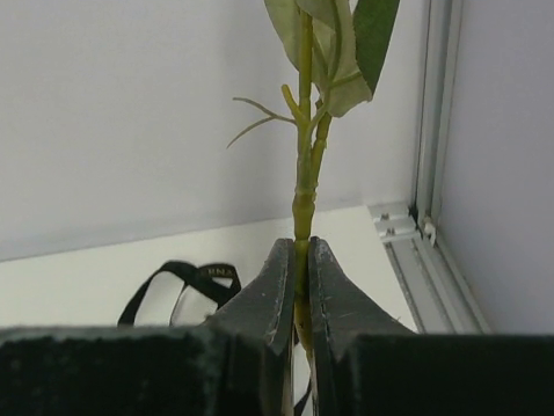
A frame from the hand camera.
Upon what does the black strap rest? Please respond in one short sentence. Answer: The black strap rests on a white, flat surface.
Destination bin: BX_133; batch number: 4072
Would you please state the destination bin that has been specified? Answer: The specified destination bin is BX_133.
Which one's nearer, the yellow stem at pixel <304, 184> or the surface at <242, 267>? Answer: the yellow stem at pixel <304, 184>
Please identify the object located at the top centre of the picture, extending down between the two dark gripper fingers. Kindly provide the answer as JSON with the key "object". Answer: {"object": "plant stem with leaves"}
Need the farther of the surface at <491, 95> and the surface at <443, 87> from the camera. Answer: the surface at <443, 87>
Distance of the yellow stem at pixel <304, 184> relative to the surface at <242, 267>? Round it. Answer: 41 cm
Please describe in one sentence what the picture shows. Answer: The picture shows a dark two-fingered gripper holding a leafy yellow-green plant stem above a white surface, with a black strap lying behind it and pale panels and a metal frame in the background.
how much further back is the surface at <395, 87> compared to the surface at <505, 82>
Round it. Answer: 14 cm
